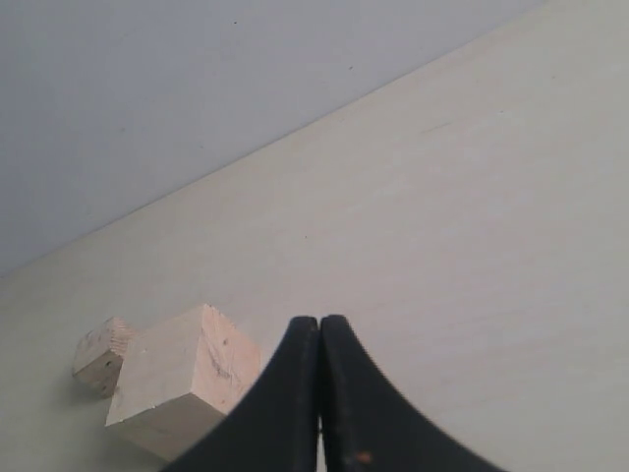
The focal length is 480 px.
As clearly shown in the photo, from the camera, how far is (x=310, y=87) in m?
0.63

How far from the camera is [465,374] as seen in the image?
31.8cm

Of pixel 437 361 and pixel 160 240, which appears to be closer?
pixel 437 361

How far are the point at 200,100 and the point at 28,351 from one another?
16.13 inches

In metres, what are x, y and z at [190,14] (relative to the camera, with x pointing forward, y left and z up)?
(0.573, 0.144, 0.238)

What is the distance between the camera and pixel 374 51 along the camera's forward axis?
0.60 meters

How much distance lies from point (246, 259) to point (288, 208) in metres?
0.07

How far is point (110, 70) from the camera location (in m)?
0.62

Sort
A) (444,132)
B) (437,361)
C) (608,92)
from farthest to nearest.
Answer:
(444,132), (608,92), (437,361)

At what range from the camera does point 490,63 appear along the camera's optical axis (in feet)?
1.76

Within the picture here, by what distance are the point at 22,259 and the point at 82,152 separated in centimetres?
30.7

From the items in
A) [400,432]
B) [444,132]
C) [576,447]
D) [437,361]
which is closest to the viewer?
[400,432]

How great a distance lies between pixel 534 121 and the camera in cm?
44.0

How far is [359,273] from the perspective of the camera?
43.0cm

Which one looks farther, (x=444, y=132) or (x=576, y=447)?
(x=444, y=132)

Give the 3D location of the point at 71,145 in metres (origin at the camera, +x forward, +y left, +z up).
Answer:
(0.708, 0.350, 0.104)

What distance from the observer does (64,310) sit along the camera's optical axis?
686 millimetres

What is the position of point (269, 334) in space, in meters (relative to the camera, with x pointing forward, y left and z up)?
(0.437, 0.039, -0.106)

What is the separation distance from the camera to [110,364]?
1.594 ft

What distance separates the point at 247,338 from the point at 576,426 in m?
0.26

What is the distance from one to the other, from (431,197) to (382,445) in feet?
1.30

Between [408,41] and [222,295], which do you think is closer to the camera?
[222,295]

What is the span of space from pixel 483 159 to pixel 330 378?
0.39 m
